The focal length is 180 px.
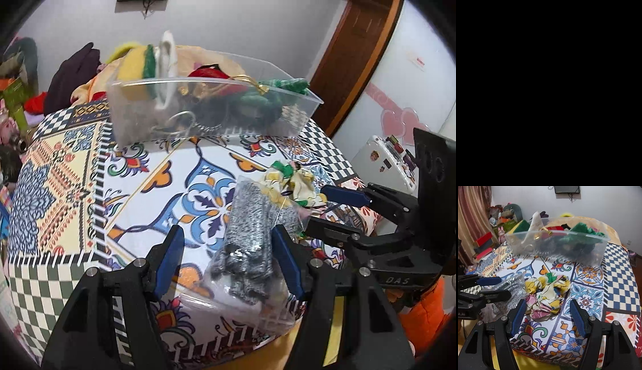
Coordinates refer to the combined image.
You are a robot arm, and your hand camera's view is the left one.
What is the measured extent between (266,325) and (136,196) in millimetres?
148

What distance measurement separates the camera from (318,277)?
0.207 ft

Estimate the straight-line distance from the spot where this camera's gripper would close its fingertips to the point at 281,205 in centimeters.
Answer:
4.9

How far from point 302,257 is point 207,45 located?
172.5cm

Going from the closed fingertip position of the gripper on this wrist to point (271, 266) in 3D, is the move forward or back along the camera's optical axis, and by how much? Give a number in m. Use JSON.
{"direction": "back", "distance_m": 0.026}

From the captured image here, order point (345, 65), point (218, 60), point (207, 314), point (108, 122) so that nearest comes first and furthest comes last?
point (207, 314), point (108, 122), point (218, 60), point (345, 65)

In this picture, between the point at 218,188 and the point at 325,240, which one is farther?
the point at 218,188

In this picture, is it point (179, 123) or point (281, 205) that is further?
point (179, 123)

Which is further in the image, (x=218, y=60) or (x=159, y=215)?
(x=218, y=60)

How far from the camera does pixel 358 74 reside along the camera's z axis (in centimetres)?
122.9

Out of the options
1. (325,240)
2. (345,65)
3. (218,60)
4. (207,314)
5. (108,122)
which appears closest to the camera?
(207,314)

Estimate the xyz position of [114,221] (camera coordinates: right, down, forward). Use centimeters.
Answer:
(-9.1, 3.0, 11.7)

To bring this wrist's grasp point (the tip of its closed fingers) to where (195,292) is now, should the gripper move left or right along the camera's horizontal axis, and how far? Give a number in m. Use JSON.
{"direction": "left", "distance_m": 0.023}

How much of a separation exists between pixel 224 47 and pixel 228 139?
1.626m

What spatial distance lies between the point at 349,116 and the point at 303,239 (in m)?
1.411

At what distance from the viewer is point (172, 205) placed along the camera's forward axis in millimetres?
140

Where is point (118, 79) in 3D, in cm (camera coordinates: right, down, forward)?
(-9.3, -8.9, 10.7)

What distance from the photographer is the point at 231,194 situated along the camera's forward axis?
0.527 feet

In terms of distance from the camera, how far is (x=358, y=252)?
0.090 meters

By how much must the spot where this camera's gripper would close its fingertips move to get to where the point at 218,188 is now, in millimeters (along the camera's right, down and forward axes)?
(-9, -30, 31)

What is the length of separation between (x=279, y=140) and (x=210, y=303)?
0.710ft

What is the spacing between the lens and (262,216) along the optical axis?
4.81 inches

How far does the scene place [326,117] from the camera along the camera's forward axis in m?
1.813

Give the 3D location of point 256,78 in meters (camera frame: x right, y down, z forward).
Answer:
(0.056, -0.211, 0.304)

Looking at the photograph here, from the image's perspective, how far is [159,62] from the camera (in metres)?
0.156

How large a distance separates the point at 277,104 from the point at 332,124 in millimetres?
1352

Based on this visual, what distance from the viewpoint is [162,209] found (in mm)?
135
